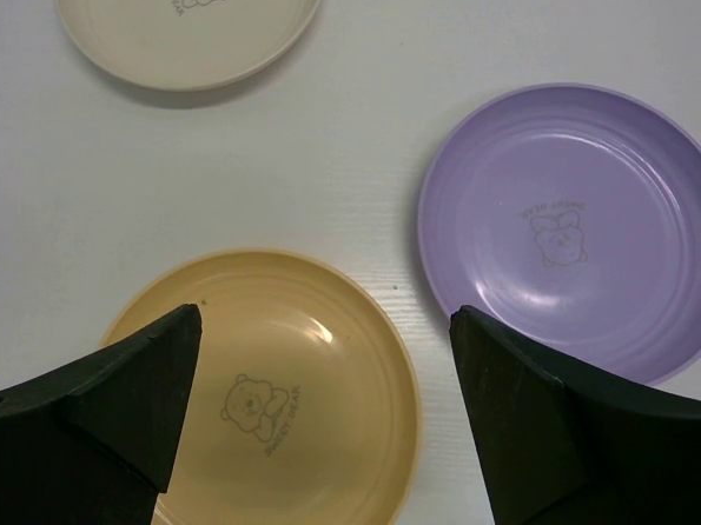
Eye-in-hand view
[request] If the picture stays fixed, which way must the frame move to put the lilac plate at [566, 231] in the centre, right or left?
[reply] Right
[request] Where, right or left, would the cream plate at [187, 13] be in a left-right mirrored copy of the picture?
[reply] Right
